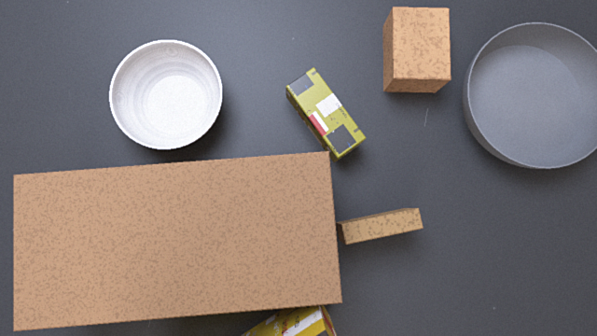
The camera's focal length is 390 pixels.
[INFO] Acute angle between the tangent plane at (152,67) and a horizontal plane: 50 degrees
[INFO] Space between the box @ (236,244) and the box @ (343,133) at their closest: 1 centimetre
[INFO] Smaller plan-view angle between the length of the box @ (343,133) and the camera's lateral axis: 55 degrees
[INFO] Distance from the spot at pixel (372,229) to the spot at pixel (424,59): 14 centimetres
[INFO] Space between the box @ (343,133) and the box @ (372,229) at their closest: 5 centimetres
